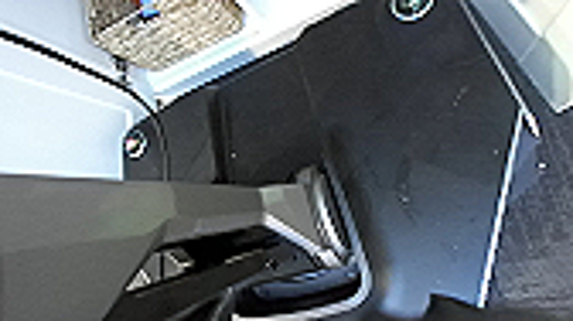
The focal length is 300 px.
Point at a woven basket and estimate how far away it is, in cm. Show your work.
Pixel: (155, 42)
Edges: (93, 35), (226, 35)
Apparent size = 226 - 93 = 133 px
Actual size ≈ 29.7 cm
Depth = focal length * actual size / apparent size = 300 * 29.7 / 133 = 67.0 cm
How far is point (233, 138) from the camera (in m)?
0.543
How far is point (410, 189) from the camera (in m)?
0.367
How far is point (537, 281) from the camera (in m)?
0.540
